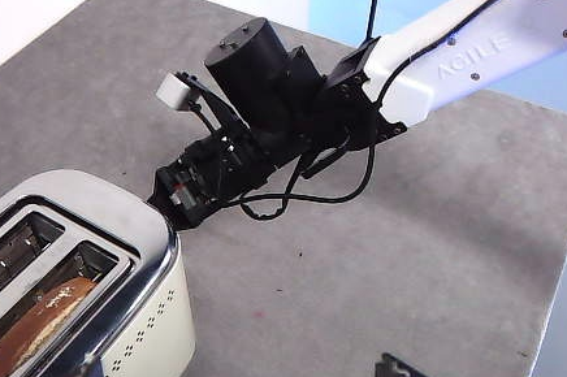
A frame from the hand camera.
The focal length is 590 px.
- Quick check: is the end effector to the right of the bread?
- yes
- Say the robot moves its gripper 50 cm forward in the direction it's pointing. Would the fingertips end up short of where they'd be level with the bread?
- no
